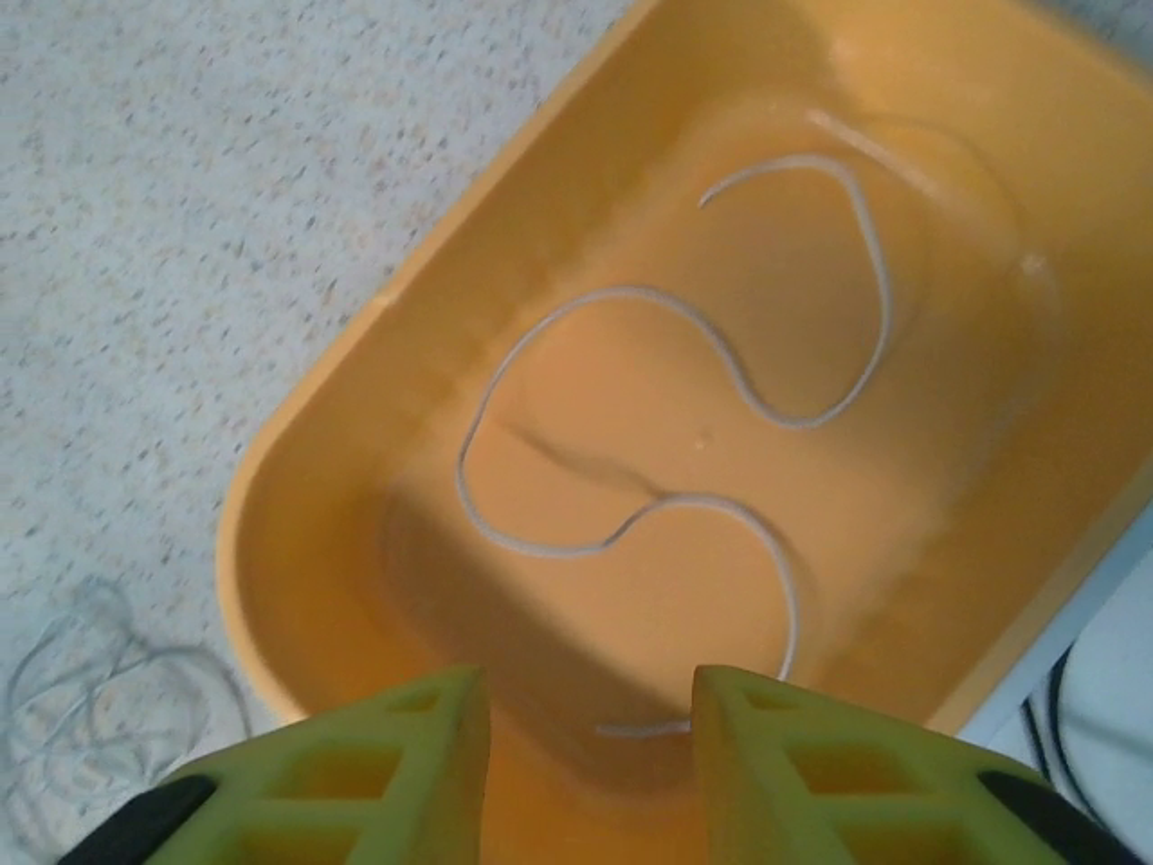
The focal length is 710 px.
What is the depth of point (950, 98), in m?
0.194
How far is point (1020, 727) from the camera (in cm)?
20.1
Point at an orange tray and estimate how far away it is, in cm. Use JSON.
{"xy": [943, 514], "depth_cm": 20.7}
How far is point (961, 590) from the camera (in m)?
0.176
